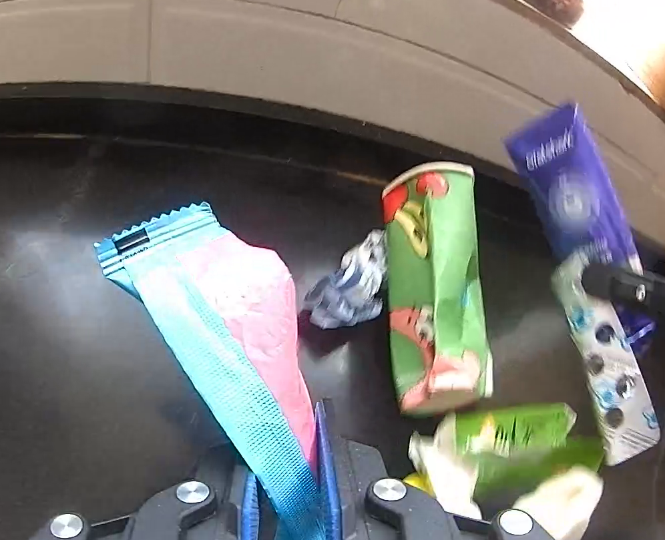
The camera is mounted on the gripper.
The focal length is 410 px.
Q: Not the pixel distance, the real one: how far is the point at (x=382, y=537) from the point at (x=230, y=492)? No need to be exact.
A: Estimated: 3 cm.
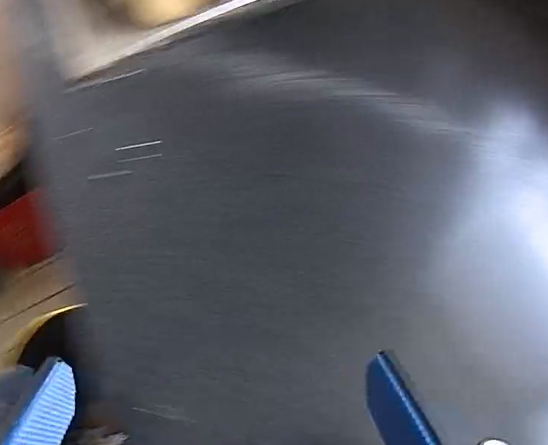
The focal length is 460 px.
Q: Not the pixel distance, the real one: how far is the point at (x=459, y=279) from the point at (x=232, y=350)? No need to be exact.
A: Estimated: 15 cm.
